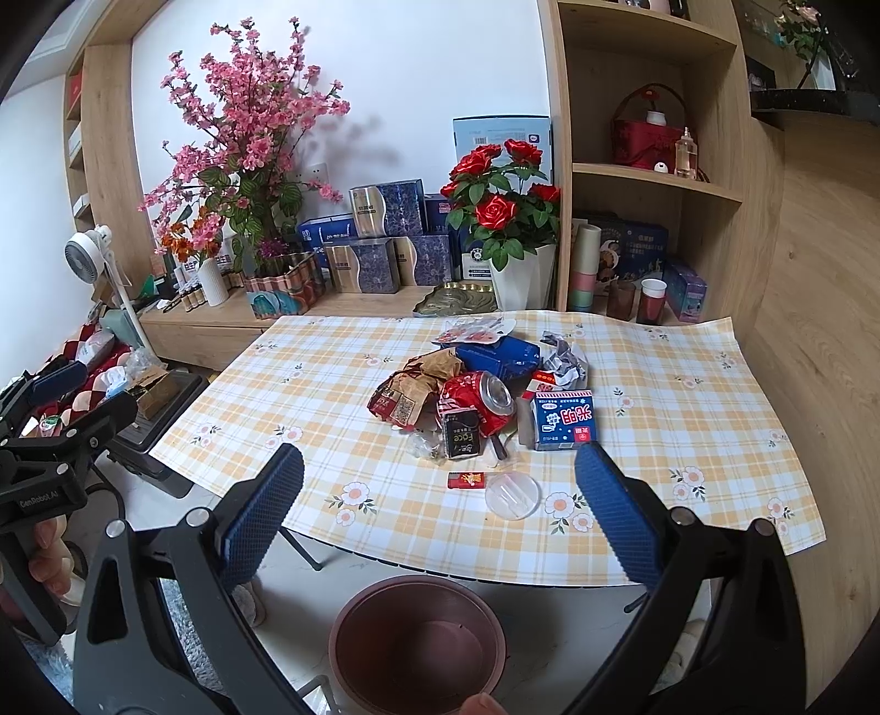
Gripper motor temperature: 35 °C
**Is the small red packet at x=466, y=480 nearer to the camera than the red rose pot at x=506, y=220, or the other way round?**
small red packet

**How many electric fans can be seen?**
There is one fan, on the left side.

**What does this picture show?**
It shows a gripper's view of a cloth-covered table with a pile of used wrappers, a can and cartons on it.

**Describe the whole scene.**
A table with a checked, floral cloth stands in a room with wooden shelves, and crumpled packaging is piled in the middle of it. Behind it are artificial-looking pink and red flowers and stacked boxes. Black gripper jaws with blue pads reach in from the bottom, with an open round bin between them.

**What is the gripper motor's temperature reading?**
35 °C

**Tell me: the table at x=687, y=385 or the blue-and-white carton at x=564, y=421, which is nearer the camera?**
blue-and-white carton

